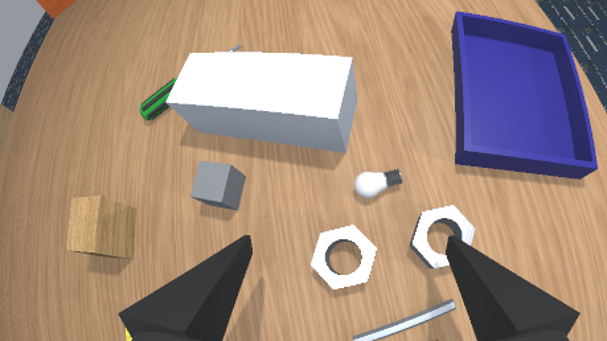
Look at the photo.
Relative to the camera, is the nut at (322, 257) farther off than point (439, 75)? no
Am I right that point (180, 148) is closer to the camera than the bulb at (376, 183), or not? no
Please tell me the depth of the tray at (519, 99) as seen from the camera. Roughly 20.8 cm from the viewpoint.
Would you say the block at (218, 185) lies more than 40 cm from where the camera is? no
In this picture, how far from the camera is point (152, 288)? That's 23.3 cm.
Please compute the straight-line distance between the block at (218, 185) and the tray at (519, 99). Just about 26.0 cm.
is point (593, 56) more distant from the lens than point (479, 130) yes
Work out how far point (277, 146) is from the camera's viewpoint. It's 24.8 cm away.
